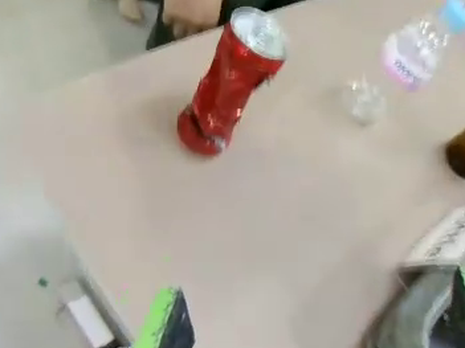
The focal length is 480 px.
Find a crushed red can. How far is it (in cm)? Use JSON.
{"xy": [251, 53], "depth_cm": 33.5}
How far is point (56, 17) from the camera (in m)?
1.516
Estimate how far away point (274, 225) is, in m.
0.415
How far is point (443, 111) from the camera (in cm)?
57.8
